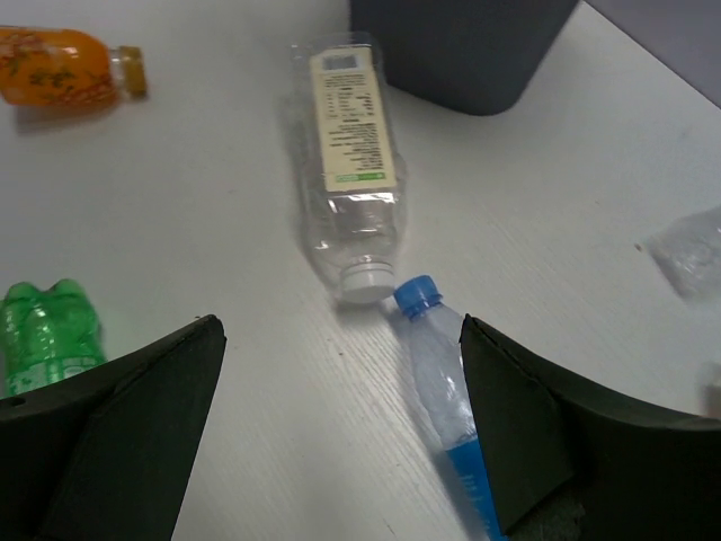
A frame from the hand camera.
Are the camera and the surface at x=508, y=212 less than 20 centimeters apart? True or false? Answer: false
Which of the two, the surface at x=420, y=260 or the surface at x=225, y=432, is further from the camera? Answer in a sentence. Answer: Of the surface at x=420, y=260 and the surface at x=225, y=432, the more distant from the viewpoint is the surface at x=420, y=260.
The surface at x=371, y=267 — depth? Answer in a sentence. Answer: The z-distance from the camera to the surface at x=371, y=267 is 31.8 centimeters.
